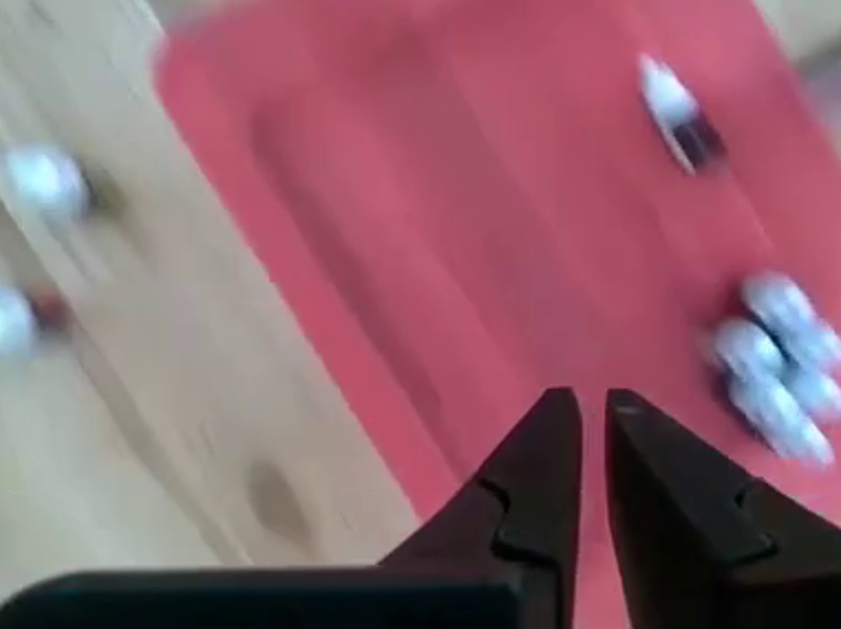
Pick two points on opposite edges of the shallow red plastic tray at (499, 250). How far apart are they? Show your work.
Physical size ~ 20.5 cm
Opposite edges: (342, 387), (802, 99)
Apparent size = sqrt((802 - 342)**2 + (387 - 99)**2) = 543 px
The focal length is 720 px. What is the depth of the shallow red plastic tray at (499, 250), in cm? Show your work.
Distance = focal length * physical size / apparent size = 720 * 20.5 / 543 = 27.2 cm
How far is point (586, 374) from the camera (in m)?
0.302
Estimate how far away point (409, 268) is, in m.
0.294
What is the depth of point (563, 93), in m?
0.302
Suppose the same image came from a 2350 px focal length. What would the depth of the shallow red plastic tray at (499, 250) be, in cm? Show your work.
Distance = focal length * physical size / apparent size = 2350 * 20.5 / 543 = 88.7 cm
